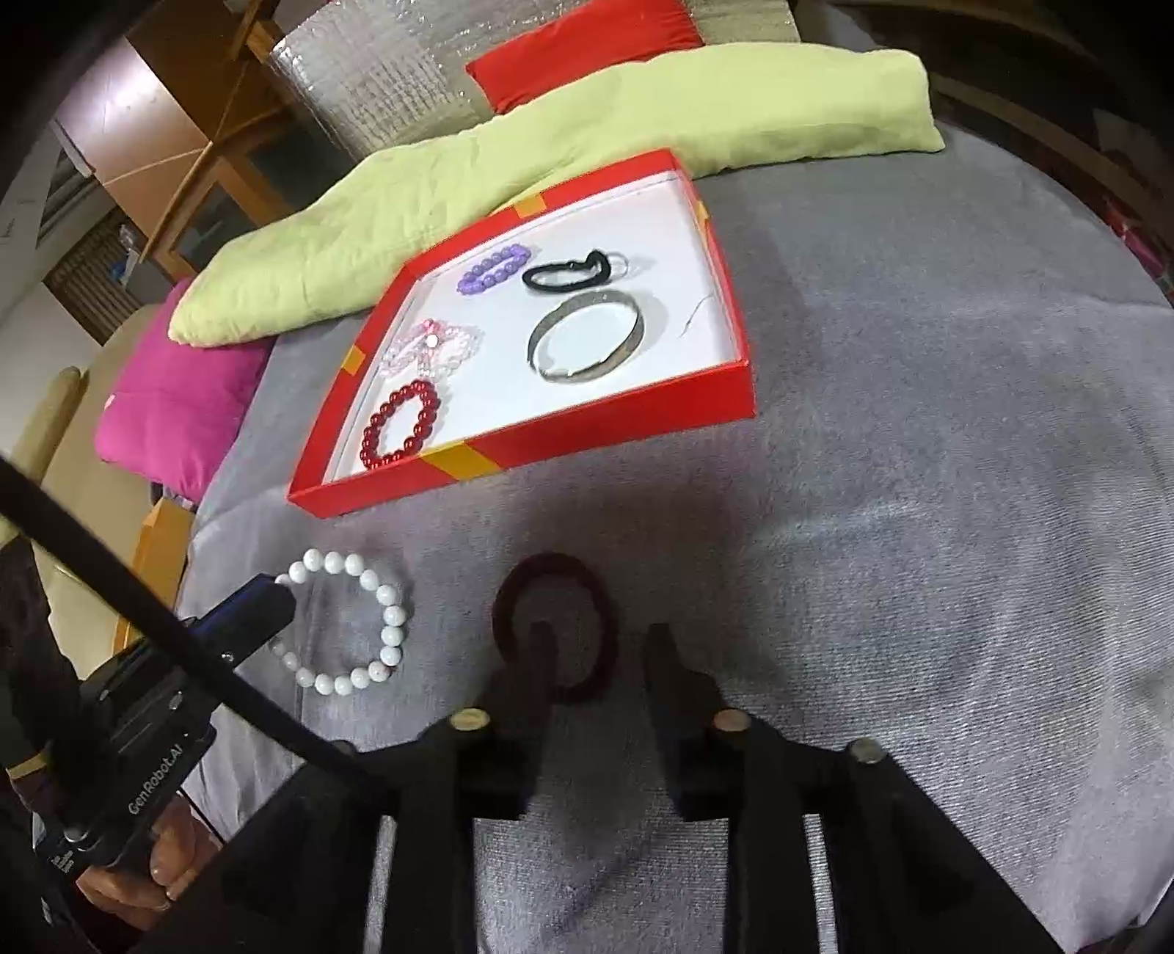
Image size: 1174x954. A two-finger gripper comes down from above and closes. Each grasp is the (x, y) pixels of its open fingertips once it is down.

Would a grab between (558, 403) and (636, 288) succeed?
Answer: Yes

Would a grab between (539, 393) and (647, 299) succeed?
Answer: Yes

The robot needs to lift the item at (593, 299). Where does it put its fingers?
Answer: [[527, 336], [657, 338]]

